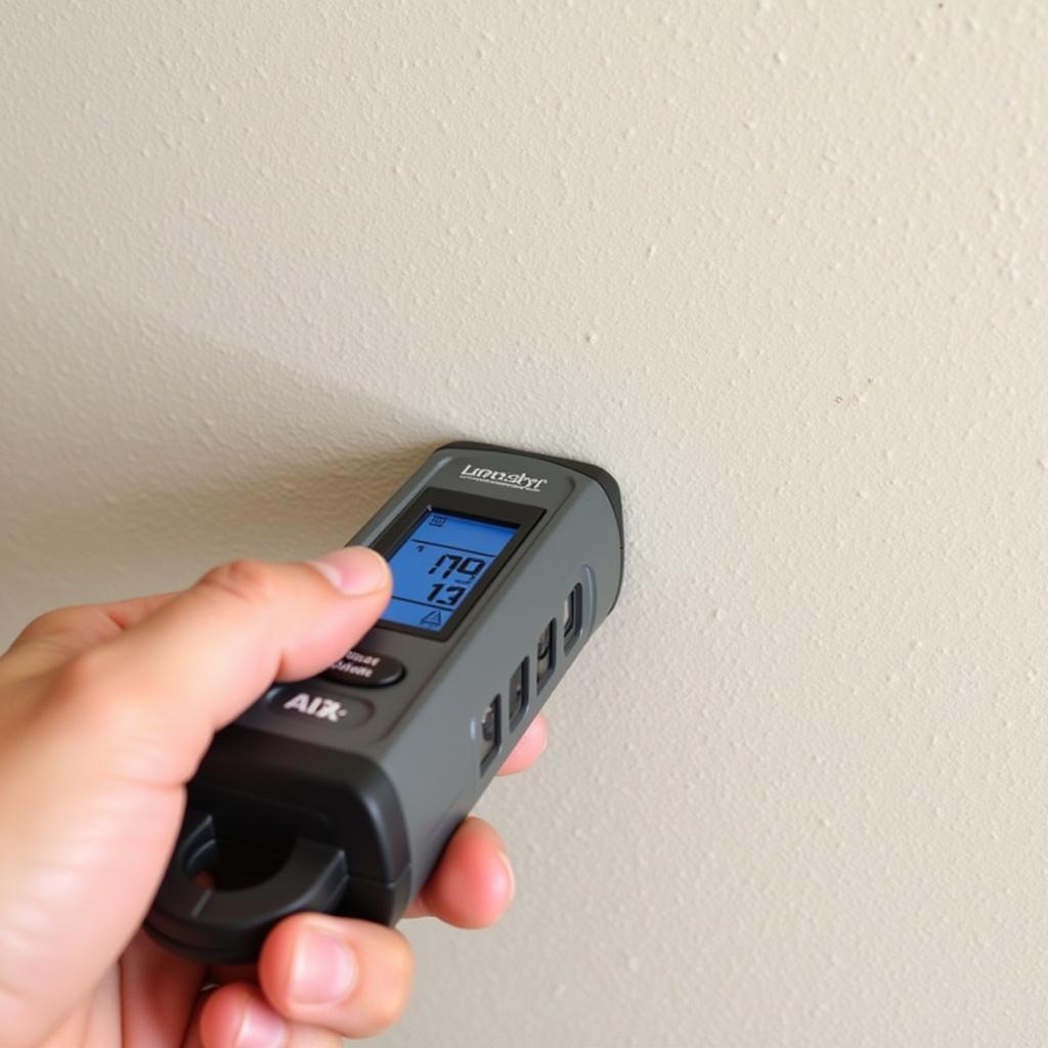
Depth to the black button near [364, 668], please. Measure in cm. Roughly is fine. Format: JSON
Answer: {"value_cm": 40}
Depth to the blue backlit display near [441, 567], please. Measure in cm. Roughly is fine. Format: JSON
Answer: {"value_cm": 43}
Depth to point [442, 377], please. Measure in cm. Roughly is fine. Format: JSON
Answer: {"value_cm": 46}
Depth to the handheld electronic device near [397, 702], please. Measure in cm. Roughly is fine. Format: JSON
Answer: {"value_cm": 39}
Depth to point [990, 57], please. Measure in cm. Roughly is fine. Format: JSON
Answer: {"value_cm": 38}
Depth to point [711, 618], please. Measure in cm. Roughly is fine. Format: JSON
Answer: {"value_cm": 46}
